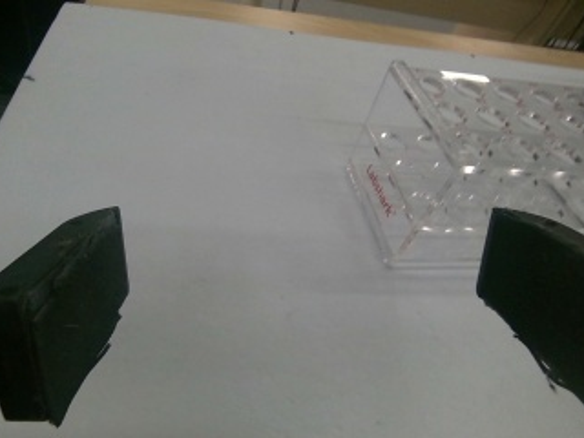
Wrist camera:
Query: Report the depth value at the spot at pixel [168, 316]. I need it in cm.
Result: I'd estimate 16.6 cm.
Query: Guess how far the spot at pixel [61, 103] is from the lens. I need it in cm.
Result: I'd estimate 24.0 cm.
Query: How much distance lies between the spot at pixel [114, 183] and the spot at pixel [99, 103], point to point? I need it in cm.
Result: Just about 7.6 cm.
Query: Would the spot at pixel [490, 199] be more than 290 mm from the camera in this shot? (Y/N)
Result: N
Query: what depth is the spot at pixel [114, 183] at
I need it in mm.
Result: Maybe 207 mm.
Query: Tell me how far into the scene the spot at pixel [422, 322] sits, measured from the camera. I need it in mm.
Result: Close to 196 mm.
